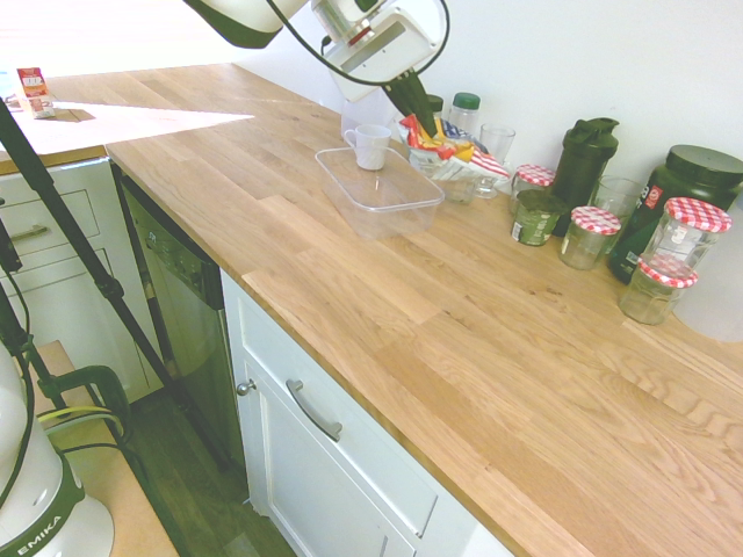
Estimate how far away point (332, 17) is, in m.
0.575
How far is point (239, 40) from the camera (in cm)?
52.2
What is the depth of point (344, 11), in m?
0.562
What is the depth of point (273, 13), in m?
0.509
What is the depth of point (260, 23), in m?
0.515
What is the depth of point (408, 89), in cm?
63.0
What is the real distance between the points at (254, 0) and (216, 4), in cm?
4.0
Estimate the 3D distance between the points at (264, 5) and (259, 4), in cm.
0.5
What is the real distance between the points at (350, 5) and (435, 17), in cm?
10.5
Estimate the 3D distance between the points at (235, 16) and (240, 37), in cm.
2.4
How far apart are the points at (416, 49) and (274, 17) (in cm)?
17.2
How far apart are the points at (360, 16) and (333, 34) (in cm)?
4.9
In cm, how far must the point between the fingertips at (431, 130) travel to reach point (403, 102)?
5.8
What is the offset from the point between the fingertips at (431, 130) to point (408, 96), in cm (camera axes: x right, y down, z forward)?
-3.7, -3.5, -3.5
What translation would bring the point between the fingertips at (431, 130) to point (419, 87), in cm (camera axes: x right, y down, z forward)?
-2.1, -4.8, -3.6
